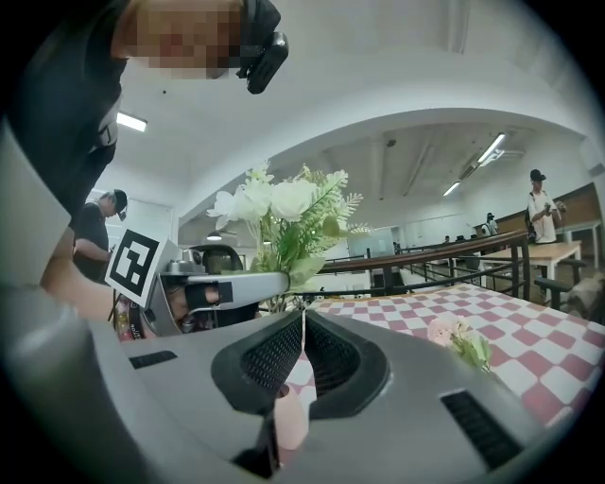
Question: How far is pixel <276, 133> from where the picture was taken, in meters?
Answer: roughly 1.426 meters

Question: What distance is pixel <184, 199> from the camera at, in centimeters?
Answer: roughly 244.0 centimeters

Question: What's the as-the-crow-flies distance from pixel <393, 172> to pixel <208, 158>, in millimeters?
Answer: roughly 4995 millimeters

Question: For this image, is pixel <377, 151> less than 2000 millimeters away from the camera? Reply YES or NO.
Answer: NO

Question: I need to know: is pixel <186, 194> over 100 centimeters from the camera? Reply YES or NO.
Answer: YES

